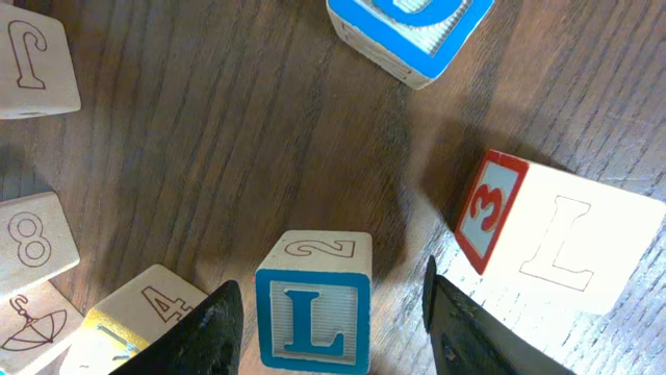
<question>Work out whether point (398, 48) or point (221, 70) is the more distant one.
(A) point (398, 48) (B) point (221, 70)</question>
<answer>B</answer>
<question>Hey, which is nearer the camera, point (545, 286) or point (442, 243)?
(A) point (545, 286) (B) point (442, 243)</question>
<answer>A</answer>
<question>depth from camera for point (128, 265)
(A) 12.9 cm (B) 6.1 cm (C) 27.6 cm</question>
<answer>A</answer>
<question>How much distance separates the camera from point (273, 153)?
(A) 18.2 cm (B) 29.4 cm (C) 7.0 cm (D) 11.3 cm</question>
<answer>D</answer>
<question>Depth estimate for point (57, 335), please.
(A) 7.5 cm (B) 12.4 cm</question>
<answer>B</answer>
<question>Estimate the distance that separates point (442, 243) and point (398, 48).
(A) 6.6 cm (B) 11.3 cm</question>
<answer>A</answer>
